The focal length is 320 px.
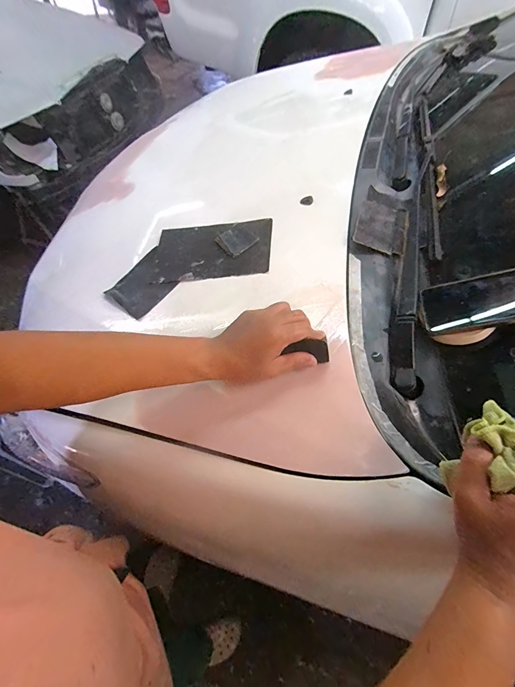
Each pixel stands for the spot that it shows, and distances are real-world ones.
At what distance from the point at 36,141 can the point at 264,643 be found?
2568mm

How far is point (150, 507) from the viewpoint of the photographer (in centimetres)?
63.4

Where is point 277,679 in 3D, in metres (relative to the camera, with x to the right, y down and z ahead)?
(0.066, 1.120, 1.066)

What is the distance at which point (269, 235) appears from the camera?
0.583 m

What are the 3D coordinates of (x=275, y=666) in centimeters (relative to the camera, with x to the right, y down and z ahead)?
(6.2, 110.9, 109.6)

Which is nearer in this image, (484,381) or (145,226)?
(484,381)

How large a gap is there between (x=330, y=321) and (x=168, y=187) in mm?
624

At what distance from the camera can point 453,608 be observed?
26.6cm

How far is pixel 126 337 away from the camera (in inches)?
14.41

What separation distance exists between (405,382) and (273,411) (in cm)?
17.5

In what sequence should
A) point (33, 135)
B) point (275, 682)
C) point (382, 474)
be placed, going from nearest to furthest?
point (382, 474), point (275, 682), point (33, 135)

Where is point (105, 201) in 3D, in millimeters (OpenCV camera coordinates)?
(-377, -353, 794)

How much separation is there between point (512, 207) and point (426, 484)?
0.440 m

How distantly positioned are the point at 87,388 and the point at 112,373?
0.031 meters

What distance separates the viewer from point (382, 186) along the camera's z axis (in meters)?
0.639

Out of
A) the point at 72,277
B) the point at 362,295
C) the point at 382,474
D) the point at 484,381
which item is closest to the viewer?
the point at 382,474

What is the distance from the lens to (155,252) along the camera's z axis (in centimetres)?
62.4

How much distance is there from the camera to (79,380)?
33.1cm

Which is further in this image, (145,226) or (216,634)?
(216,634)

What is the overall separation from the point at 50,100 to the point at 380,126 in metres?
1.918

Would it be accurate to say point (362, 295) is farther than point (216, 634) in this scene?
No

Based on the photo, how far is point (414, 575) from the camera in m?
0.353

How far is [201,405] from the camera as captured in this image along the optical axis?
44.0 cm
